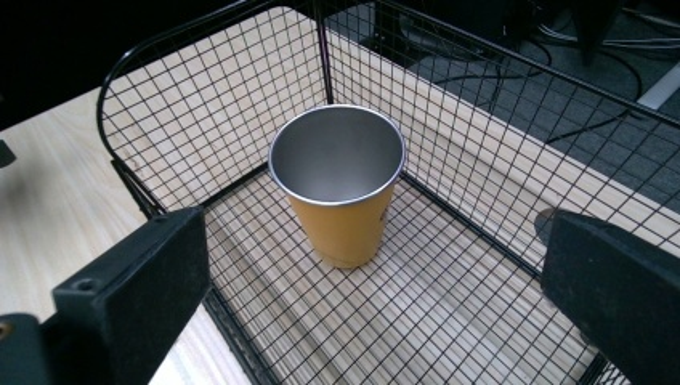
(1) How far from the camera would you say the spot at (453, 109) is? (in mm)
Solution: The depth is 399 mm.
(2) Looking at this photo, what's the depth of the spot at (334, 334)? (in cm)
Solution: 26.4 cm from the camera.
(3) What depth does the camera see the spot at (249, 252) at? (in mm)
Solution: The camera is 311 mm from the spot at (249, 252).
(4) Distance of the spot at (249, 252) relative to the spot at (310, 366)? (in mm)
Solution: The distance is about 111 mm.
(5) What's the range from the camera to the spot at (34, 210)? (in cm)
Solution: Maybe 36.0 cm.
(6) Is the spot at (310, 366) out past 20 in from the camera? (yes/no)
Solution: no
